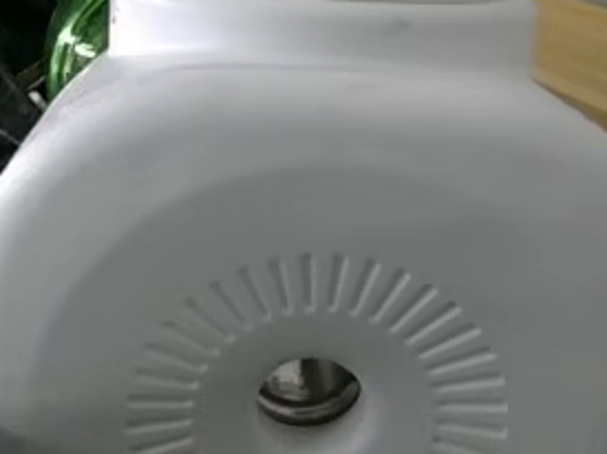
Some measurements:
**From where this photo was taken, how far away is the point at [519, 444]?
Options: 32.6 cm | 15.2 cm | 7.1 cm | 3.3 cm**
7.1 cm

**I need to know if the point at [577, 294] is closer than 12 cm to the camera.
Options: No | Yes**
Yes

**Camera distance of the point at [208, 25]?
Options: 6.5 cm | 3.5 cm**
6.5 cm

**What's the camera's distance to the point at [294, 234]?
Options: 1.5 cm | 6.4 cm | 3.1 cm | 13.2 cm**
6.4 cm

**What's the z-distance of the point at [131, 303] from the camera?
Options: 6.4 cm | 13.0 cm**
6.4 cm

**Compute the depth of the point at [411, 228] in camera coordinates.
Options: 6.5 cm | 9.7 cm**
6.5 cm

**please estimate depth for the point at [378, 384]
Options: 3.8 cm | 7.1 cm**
7.1 cm

